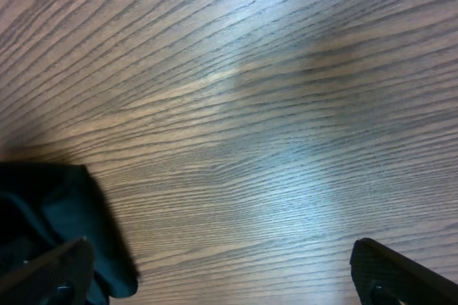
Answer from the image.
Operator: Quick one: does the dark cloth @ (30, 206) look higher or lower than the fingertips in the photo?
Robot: Higher.
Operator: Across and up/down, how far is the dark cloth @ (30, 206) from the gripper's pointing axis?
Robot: Left: 17.7 centimeters, down: 7.8 centimeters.
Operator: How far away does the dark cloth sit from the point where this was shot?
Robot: About 25.0 centimeters.
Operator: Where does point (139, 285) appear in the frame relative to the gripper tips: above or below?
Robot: Below.
